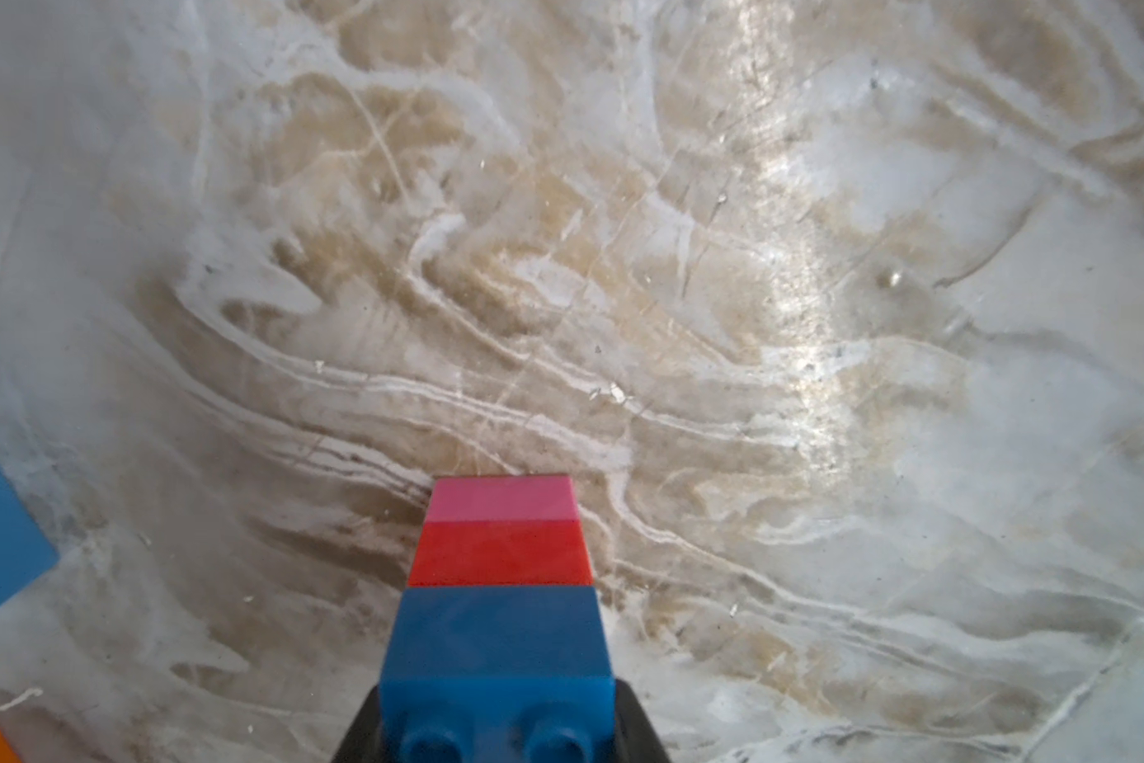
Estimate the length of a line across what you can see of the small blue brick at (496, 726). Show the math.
Physical size ≈ 3.2 cm
Opposite edges: (383, 726), (612, 726)
Size in pixels = 612 - 383 = 229 px
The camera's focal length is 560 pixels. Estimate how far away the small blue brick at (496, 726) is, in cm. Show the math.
Depth = focal length * physical size / size in pixels = 560 * 3.2 / 229 = 7.8 cm
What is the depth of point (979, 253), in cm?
11.1
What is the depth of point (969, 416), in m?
0.121
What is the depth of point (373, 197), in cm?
11.0
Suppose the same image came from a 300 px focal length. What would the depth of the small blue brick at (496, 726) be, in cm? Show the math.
Depth = focal length * physical size / size in pixels = 300 * 3.2 / 229 = 4.2 cm
